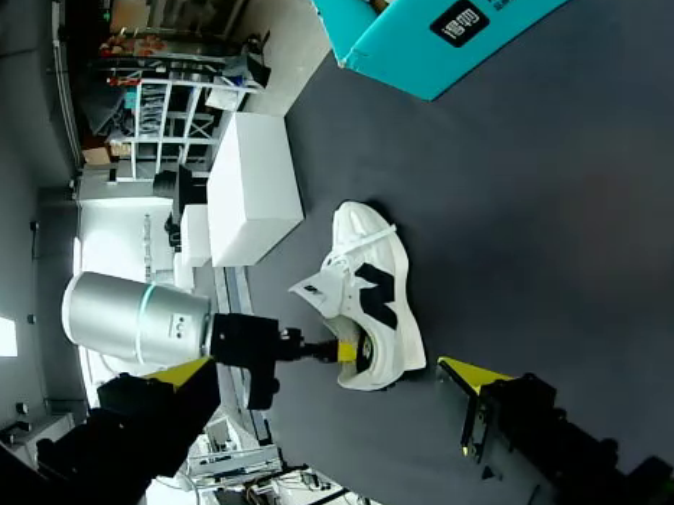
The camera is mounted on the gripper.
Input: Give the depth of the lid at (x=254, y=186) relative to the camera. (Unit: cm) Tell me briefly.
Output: Its depth is about 64 centimeters.
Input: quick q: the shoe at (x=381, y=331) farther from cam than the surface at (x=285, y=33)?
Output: No.
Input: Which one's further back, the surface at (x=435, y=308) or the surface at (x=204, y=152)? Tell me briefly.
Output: The surface at (x=204, y=152) lies farther out.
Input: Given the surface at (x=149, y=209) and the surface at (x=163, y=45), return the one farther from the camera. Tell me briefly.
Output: I'd go with the surface at (x=149, y=209).
